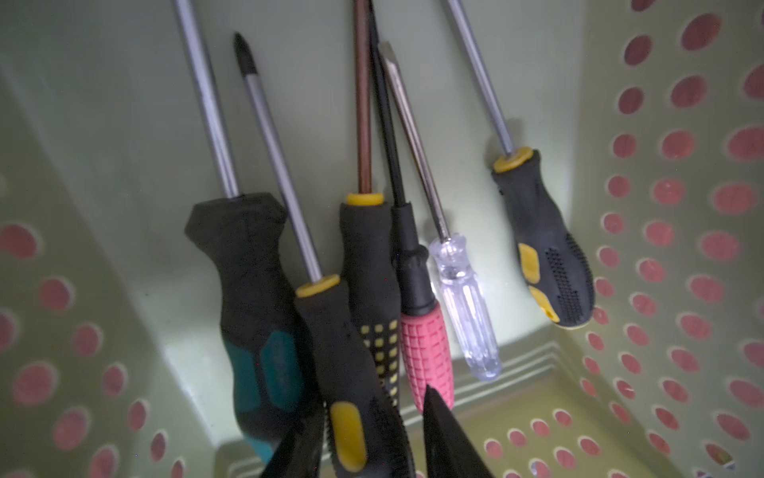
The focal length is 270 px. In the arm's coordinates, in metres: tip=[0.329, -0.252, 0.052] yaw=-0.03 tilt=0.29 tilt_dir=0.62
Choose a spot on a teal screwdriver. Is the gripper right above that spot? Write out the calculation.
Teal screwdriver: at (234, 226)
Spot straight below the gripper: (377, 394)
Offset right in the image ≈ -0.041 m
Offset up in the image ≈ 0.058 m
Image right, in the arm's axes = (cos(yaw), sin(yaw)) = (cos(-0.03), sin(-0.03)) = (1.000, -0.030)
Image up, in the arm's axes = (-sin(yaw), cos(yaw)) = (0.030, 1.000)
Move = offset right × image right + offset up × image up = -0.041 × (1.000, -0.030) + 0.058 × (0.030, 1.000) = (-0.039, 0.059) m
New position = tip + move = (0.329, -0.252) + (-0.039, 0.059) = (0.290, -0.193) m
Distance to move = √((-0.039)² + 0.059²) = 0.071 m
Lined up (within 0.02 m)? 0.071 ≥ 0.02, so no
